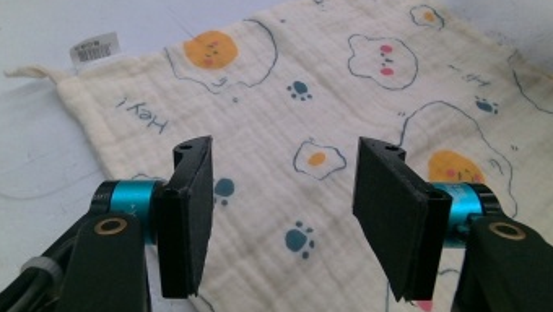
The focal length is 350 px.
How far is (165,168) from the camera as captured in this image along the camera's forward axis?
182mm

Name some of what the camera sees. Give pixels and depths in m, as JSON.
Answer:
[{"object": "cloth", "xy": [360, 91], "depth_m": 0.234}]

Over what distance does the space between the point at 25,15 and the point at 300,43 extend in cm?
19.4

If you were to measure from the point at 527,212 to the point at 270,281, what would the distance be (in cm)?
14.7

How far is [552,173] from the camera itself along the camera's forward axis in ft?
0.722

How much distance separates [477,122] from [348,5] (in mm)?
134

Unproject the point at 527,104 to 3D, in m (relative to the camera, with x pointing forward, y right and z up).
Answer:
(0.252, 0.171, 0.035)

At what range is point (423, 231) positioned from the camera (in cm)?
7.3

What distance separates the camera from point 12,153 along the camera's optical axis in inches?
6.80

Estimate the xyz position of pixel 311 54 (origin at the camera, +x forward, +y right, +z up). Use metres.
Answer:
(0.248, 0.024, 0.071)

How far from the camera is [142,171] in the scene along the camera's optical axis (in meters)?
0.178

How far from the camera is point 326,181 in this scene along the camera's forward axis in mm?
192

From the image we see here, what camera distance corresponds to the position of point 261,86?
8.81 inches

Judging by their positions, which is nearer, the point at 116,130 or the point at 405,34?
the point at 116,130

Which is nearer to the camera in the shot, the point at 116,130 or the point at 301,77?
the point at 116,130

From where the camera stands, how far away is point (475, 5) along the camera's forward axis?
0.316 metres

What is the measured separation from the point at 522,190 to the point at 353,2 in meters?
0.185

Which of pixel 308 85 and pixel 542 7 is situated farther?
pixel 542 7
